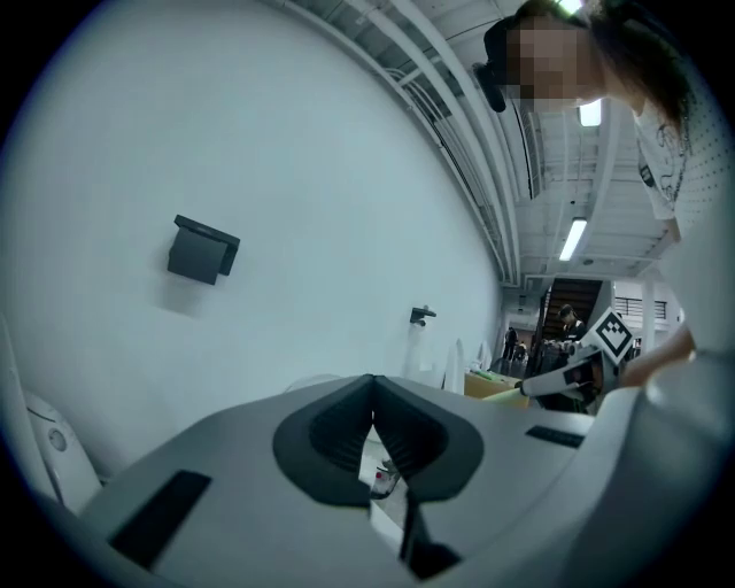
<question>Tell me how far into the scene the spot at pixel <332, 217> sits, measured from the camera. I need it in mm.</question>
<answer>about 658 mm</answer>
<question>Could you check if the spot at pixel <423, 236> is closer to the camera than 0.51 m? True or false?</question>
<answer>false</answer>
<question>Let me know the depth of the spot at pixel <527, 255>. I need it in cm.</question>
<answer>about 276.2 cm</answer>
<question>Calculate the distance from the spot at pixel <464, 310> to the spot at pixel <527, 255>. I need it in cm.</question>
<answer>about 256.5 cm</answer>
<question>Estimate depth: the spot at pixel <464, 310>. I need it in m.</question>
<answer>about 1.782 m</answer>
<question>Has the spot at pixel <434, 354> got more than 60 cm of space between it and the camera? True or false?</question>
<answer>true</answer>
